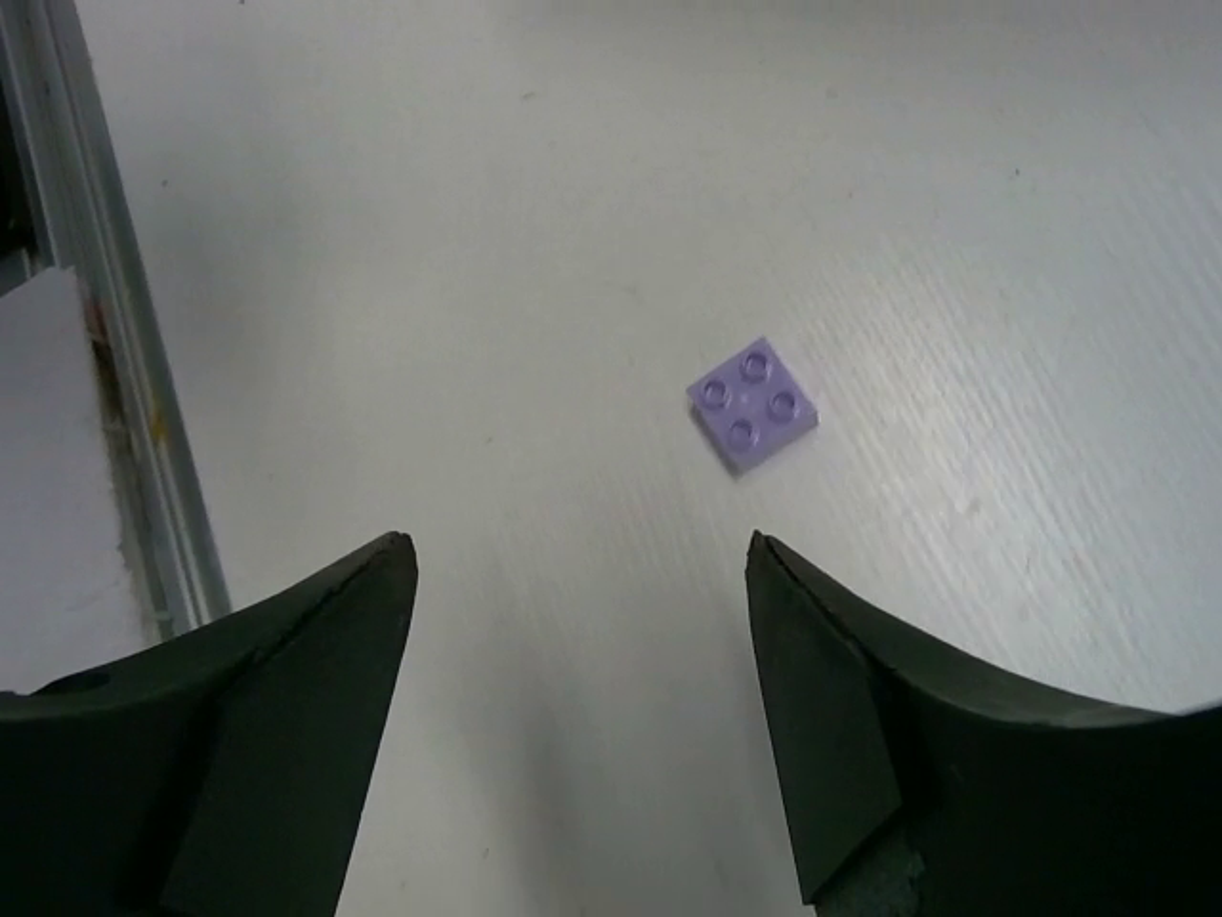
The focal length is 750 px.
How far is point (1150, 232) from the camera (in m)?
0.23
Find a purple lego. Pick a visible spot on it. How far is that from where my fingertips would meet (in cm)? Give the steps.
Where the fingertips would meet: at (579, 553), depth ≈ 14.9 cm
Purple lego: at (753, 409), depth ≈ 24.3 cm
Ahead = object depth - fingertip depth = 24.3 - 14.9 = 9.4 cm
Right of the fingertips ≈ 5.2 cm
Down from the fingertips ≈ -3.6 cm
Straight-line distance = √(ahead² + right² + down²) = √(9.4² + 5.2² + (-3.6)²) = 11.3 cm
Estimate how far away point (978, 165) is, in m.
0.25
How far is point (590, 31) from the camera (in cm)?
30.5
